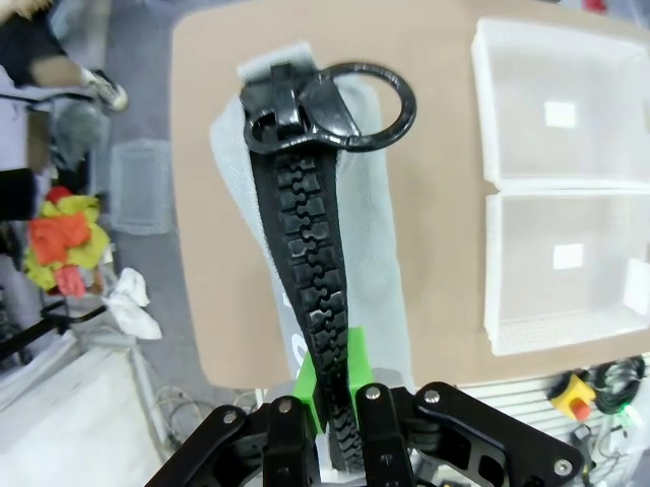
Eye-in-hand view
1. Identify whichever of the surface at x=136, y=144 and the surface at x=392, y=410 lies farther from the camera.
The surface at x=136, y=144
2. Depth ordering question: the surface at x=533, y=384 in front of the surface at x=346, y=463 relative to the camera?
No
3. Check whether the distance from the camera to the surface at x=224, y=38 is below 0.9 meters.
Yes
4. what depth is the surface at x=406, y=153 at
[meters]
0.467 meters
